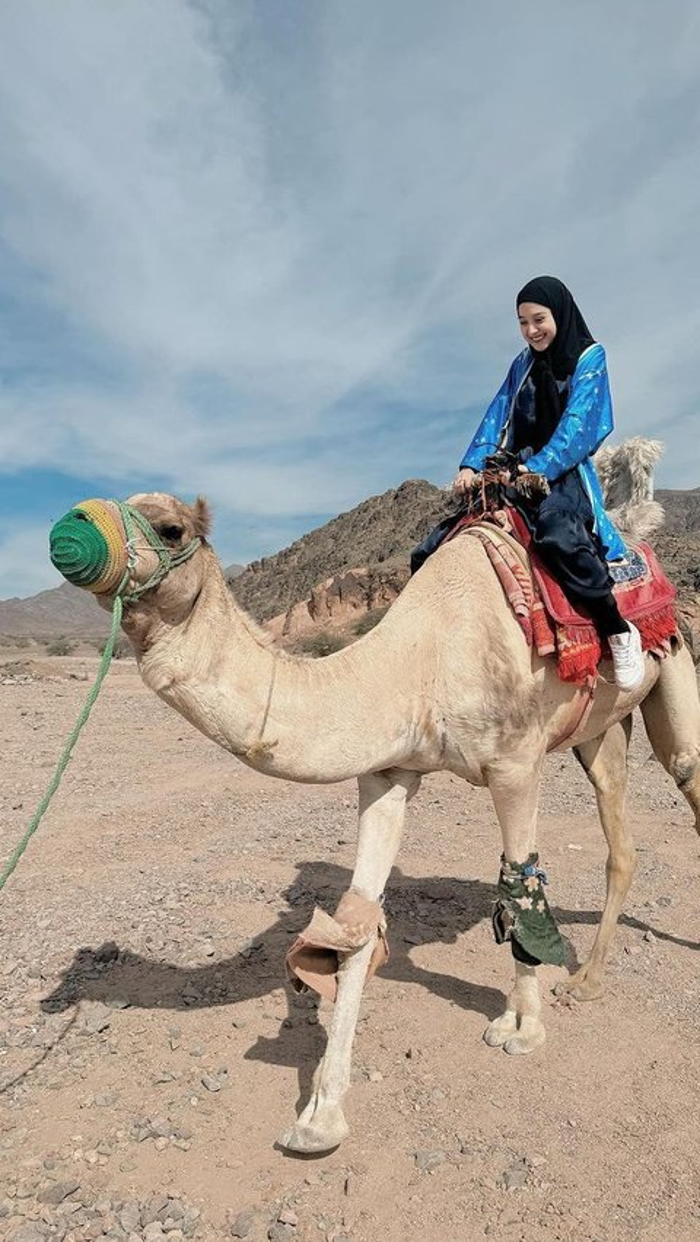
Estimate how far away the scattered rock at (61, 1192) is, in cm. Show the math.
Endpoints: (44, 1204), (75, 1181)
True size ≈ 13.1 cm
Size in the image = sqrt((75 - 44)^2 + (1204 - 1181)^2) = 39 px
Focal length ≈ 800 px
Depth = focal length * true size / size in the image = 800 * 13.1 / 39 = 268.7 cm
